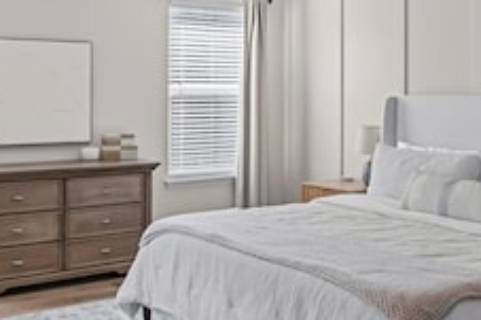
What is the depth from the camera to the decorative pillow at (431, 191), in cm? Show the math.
Opposite edges: (407, 186), (448, 198)
True size parallel to the image plane ~ 26.2 cm
Size in pixels = sqrt((448 - 407)**2 + (198 - 186)**2) = 43 px
Focal length ~ 710 px
Distance = focal length * true size / size in pixels = 710 * 26.2 / 43 = 432.6 cm
